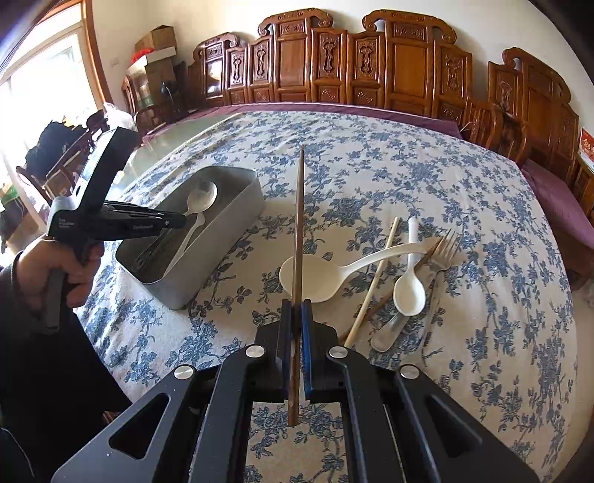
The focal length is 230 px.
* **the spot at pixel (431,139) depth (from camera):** 46.4 centimeters
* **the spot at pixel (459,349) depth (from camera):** 16.5 centimeters
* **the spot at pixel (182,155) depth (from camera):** 54.0 centimeters
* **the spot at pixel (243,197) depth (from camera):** 27.2 centimeters
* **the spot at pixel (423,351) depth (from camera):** 17.3 centimeters
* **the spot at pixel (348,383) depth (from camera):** 6.3 centimeters
